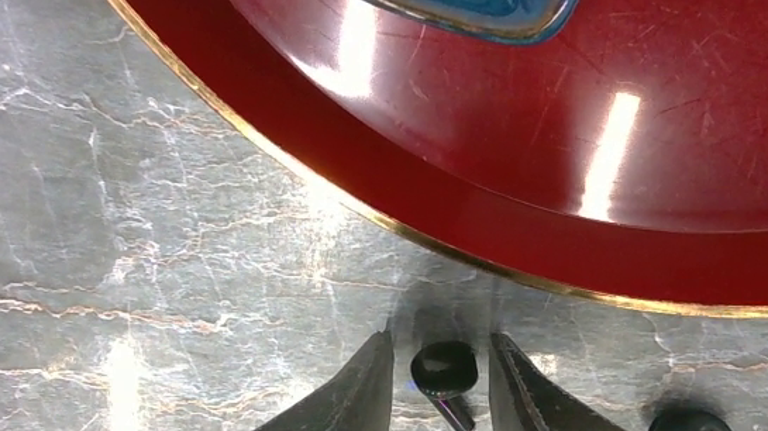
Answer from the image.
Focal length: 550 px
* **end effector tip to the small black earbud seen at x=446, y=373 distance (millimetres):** 8
